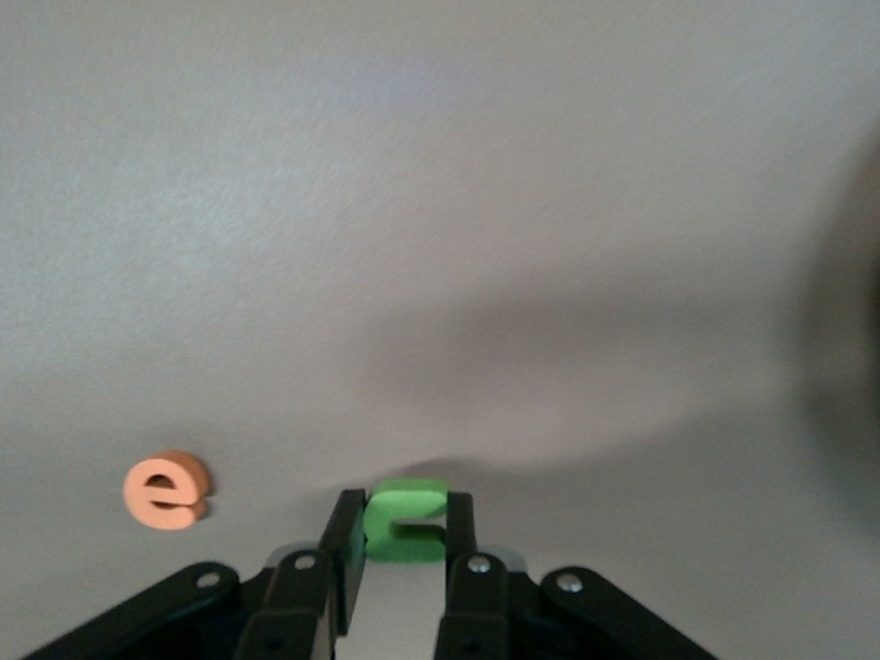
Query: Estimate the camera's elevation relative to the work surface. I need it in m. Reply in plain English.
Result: It's 0.171 m up.
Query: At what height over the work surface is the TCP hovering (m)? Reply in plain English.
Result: The drop is 0.018 m.
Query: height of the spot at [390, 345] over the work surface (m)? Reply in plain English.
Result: Its height is 0.000 m.
